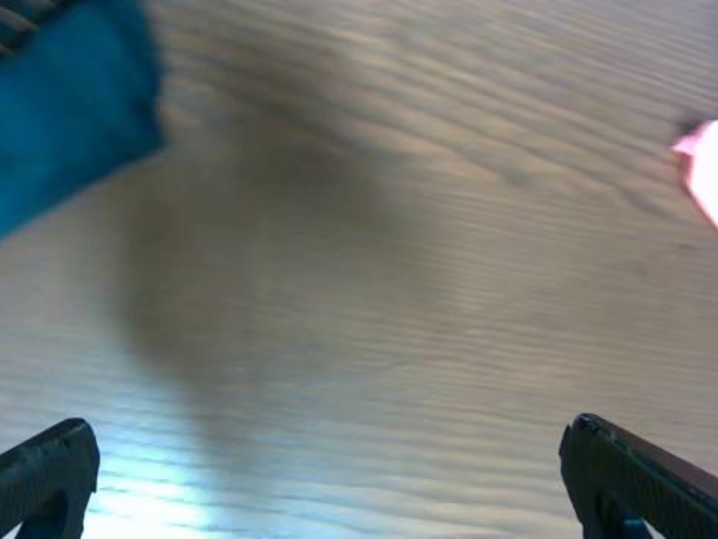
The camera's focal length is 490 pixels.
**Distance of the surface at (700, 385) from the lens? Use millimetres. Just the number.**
293

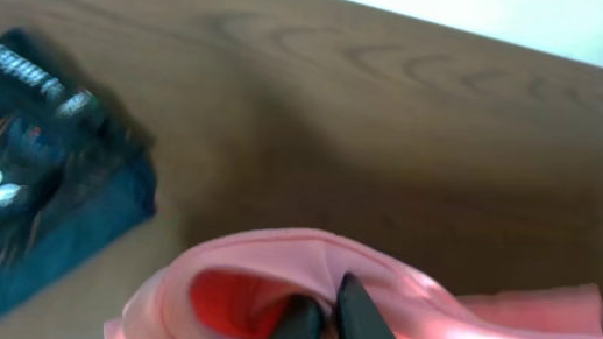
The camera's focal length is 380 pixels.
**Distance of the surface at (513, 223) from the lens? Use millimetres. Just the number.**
511

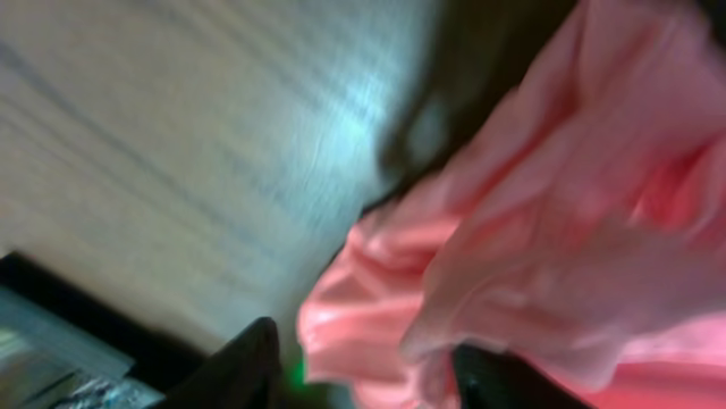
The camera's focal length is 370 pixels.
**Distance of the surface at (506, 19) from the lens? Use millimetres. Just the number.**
92

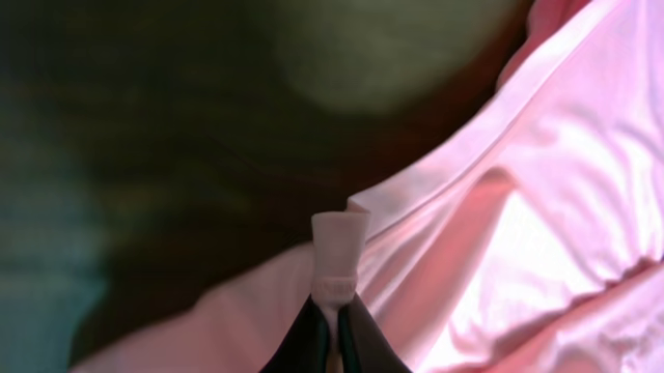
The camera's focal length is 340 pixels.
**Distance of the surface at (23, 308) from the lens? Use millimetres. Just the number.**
110

